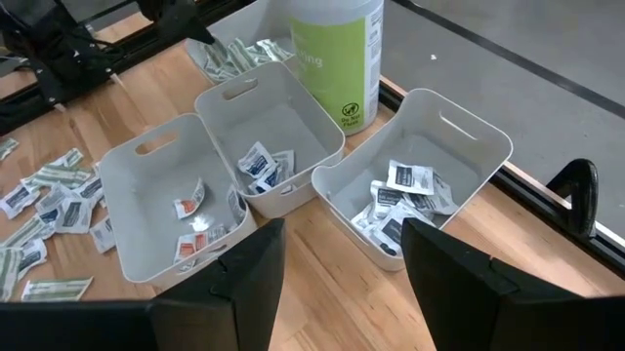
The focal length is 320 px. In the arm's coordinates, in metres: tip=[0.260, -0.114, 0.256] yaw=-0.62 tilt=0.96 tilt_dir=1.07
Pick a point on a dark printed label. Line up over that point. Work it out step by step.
Dark printed label: at (404, 172)
Spot straight below the gripper: (370, 332)
Gap right in the image ~ 0.060 m
Gap up in the image ~ 0.181 m
Image right, in the arm's axes = (cos(yaw), sin(yaw)) = (cos(-0.62), sin(-0.62)) = (0.814, -0.581)
Image up, in the arm's axes = (-sin(yaw), cos(yaw)) = (0.581, 0.814)
Move = gap right * image right + gap up * image up = 0.060 * (0.814, -0.581) + 0.181 * (0.581, 0.814) = (0.154, 0.112) m
Goal = tip + move = (0.260, -0.114) + (0.154, 0.112) = (0.414, -0.002) m
Length of the move = sqrt(0.154**2 + 0.112**2) = 0.190 m
Lined up before the move (within 0.02 m)? 0.190 >= 0.02, so no
